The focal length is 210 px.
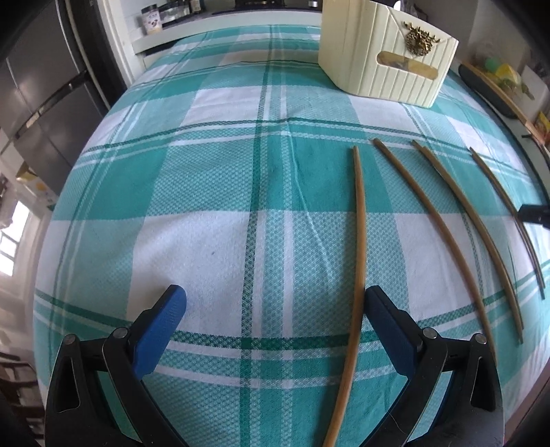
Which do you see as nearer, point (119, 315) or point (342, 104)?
point (119, 315)

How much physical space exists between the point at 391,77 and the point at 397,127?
0.071 m

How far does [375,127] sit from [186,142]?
0.590 ft

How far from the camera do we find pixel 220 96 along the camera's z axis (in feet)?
0.662

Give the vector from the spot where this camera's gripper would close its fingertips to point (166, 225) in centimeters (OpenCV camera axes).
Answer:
(-7.2, -3.7, 0.0)

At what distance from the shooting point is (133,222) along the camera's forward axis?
13.3 cm

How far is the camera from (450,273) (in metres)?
0.110

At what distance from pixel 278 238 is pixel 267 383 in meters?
0.083

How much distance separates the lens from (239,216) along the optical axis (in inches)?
5.23

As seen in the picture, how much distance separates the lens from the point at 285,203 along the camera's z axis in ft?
0.447

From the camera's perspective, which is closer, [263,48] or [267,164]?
[267,164]

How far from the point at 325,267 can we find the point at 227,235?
6.1 cm

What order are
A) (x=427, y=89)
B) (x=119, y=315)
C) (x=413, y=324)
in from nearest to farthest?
1. (x=413, y=324)
2. (x=119, y=315)
3. (x=427, y=89)

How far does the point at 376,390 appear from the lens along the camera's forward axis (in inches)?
3.24

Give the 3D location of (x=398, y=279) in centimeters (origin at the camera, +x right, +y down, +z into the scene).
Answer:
(7.8, 3.2, 11.2)

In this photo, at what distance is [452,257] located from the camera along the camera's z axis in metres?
0.116

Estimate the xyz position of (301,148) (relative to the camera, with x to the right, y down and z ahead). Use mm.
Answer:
(23, -63, 160)

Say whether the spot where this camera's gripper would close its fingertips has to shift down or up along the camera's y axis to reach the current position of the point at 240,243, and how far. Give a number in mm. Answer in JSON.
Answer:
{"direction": "up", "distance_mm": 25}

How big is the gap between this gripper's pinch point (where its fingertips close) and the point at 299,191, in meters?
0.063

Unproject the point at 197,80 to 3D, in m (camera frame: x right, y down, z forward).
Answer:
(-0.104, -0.204, 0.229)

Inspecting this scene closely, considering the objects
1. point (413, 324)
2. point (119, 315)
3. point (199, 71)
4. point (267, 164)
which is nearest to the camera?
point (413, 324)

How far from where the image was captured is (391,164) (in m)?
0.153

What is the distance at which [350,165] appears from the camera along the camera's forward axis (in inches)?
5.97

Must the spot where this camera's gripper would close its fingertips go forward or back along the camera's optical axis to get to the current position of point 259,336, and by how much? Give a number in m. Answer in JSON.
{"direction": "back", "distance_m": 0.030}

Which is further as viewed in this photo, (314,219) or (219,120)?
(219,120)

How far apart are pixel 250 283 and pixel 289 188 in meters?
0.067

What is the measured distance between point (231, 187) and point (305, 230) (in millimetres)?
59
